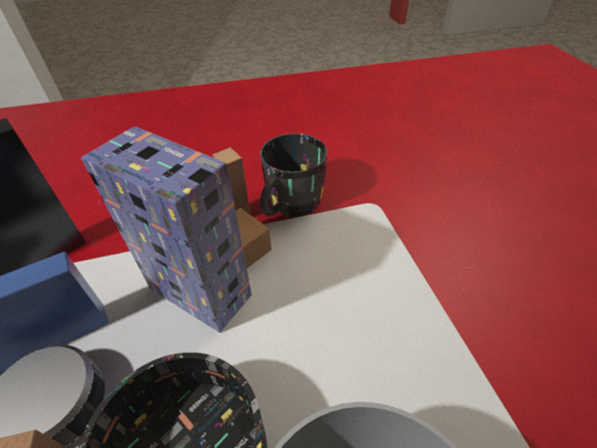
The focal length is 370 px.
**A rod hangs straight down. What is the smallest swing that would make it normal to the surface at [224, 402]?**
0°

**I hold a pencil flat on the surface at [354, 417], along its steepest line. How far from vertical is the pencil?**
10°

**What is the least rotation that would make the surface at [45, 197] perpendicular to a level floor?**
0°

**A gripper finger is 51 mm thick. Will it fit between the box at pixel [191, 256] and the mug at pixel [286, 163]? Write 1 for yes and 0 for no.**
1

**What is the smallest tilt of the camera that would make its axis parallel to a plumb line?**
44°

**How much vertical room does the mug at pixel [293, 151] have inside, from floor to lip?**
74 mm

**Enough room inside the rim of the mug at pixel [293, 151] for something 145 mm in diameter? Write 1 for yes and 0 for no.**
0

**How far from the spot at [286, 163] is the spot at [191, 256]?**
262 mm

